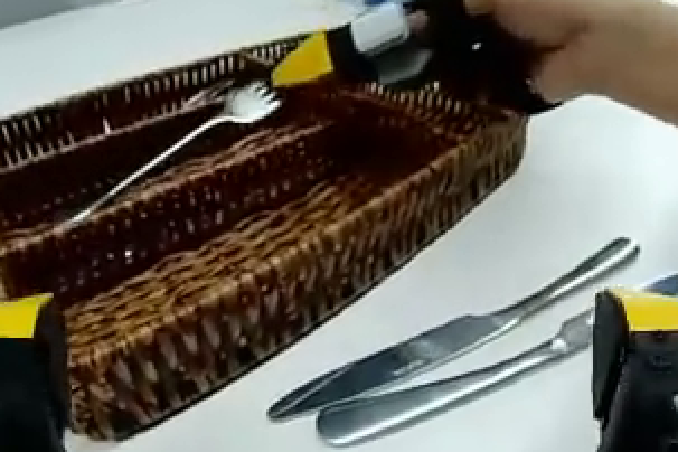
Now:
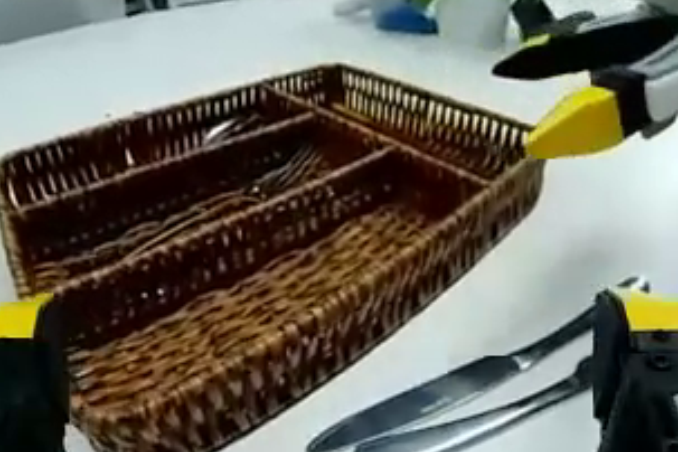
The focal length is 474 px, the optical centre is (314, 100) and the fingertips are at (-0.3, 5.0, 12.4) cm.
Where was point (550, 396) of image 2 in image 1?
[532, 359]
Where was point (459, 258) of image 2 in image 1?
[436, 216]
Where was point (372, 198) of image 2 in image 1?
[347, 158]
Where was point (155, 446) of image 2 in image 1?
[108, 405]
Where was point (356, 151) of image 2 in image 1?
[331, 111]
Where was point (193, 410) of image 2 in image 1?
[144, 364]
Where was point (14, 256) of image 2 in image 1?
out of view
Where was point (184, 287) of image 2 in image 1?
[152, 247]
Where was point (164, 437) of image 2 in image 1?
[118, 395]
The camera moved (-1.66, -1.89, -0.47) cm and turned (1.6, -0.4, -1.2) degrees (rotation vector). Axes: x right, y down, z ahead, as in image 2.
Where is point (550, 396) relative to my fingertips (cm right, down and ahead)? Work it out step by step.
Match in image 1: (532, 359)
Lens distortion: too large to triangulate
Depth by eye ~ 17.4 cm
Right of the camera ~ 11.4 cm
Down from the camera ~ 14.2 cm
Offset = (right, down, depth) - fingertips = (11.4, 14.2, 17.4) - (-0.3, 5.0, 12.4) = (11.7, 9.2, 5.0) cm
Between the fingers? no
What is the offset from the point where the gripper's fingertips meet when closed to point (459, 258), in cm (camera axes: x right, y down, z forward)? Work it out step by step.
Match in image 1: (436, 216)
Lens distortion: too large to triangulate
Depth by eye ~ 25.4 cm
Right of the camera ~ 8.4 cm
Down from the camera ~ 9.1 cm
Offset = (right, down, depth) - fingertips = (8.4, 9.1, 25.4) - (-0.3, 5.0, 12.4) = (8.7, 4.1, 13.0) cm
Between the fingers? no
